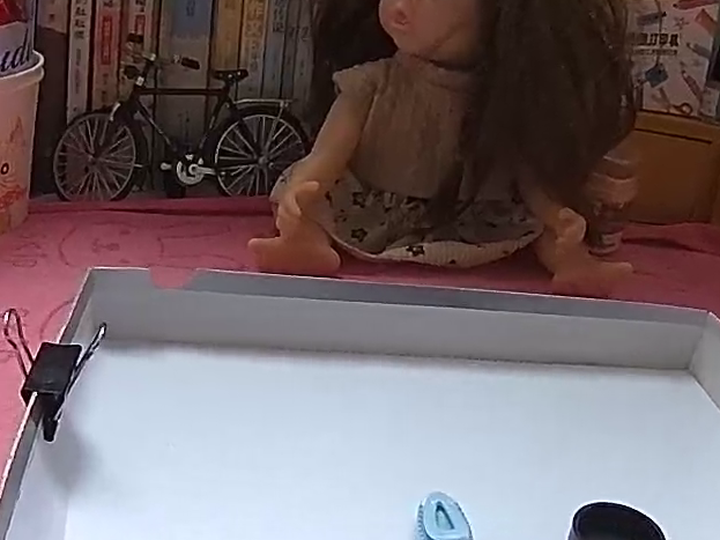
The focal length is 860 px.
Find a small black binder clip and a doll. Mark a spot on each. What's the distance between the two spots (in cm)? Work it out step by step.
Small black binder clip: pixel (59, 363), depth ≈ 27.6 cm
Doll: pixel (470, 35), depth ≈ 44.9 cm
Offset in the image plane ≈ 23.3 cm
Depth offset = 44.9 - 27.6 = 17.3 cm
Straight-line distance = √(offset in the image plane² + depth offset²) = √(23.3² + 17.3²) = 29.0 cm
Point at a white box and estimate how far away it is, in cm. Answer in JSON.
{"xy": [265, 426], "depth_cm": 32.8}
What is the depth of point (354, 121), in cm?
48.6
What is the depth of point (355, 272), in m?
0.475
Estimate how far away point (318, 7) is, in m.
0.487
